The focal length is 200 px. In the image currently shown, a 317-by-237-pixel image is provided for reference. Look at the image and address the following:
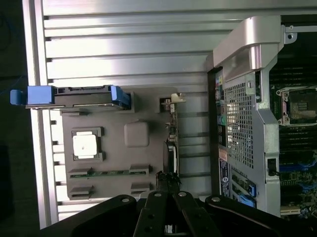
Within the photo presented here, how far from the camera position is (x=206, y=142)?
1.261ft

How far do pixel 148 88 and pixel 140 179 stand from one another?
0.18 metres

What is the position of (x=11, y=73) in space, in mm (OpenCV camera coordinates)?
(-919, -299, 1209)

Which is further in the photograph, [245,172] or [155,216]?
[245,172]

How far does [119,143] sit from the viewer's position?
14.67 inches

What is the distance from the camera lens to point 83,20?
37.2 centimetres

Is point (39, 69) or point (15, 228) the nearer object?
point (39, 69)

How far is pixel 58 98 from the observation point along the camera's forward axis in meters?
0.22

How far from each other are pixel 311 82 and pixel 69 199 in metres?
0.52

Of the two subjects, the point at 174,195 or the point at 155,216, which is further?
the point at 174,195

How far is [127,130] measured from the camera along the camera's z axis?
23.3 cm

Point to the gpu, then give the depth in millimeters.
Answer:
(172, 143), 311 millimeters

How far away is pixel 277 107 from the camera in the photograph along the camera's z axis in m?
0.36

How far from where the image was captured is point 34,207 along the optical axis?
1231mm

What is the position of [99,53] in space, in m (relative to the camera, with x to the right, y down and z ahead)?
(-0.112, -0.131, 0.374)

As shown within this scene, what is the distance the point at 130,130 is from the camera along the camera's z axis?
0.764 ft

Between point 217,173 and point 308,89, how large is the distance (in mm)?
235

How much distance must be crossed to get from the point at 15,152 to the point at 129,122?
1.22 m
